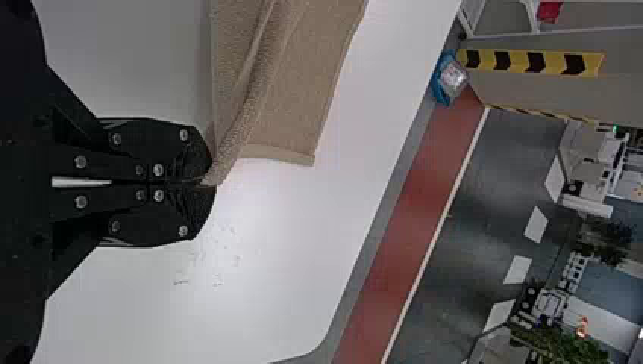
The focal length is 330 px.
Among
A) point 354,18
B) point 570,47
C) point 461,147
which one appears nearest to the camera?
point 354,18

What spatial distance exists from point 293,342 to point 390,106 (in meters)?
0.41

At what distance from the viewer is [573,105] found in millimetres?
2180

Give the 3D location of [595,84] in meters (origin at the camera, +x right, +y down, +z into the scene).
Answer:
(1.526, -0.548, 1.852)

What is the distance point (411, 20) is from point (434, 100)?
1.86 metres

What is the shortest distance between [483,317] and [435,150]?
13.645 ft

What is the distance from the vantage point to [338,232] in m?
0.53

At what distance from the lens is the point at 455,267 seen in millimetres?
3621

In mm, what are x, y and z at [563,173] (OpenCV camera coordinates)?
(4861, -143, 6695)

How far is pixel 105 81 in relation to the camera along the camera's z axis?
259 millimetres

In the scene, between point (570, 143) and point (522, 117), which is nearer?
point (522, 117)

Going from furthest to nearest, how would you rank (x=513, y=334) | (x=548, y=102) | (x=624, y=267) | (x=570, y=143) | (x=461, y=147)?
(x=624, y=267)
(x=513, y=334)
(x=570, y=143)
(x=461, y=147)
(x=548, y=102)

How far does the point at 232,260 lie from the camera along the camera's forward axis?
40.0 centimetres

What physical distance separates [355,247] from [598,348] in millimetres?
9596

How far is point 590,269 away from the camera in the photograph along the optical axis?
11490mm

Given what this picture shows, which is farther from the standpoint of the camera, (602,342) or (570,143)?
(602,342)

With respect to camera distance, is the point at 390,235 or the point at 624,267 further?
the point at 624,267

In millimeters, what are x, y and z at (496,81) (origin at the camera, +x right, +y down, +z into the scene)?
(1189, -695, 2285)

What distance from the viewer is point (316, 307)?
0.55 metres

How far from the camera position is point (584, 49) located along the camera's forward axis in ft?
5.78

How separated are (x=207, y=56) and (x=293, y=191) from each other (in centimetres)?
19.6

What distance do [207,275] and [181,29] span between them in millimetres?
260

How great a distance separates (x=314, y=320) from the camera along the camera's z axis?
1.833ft
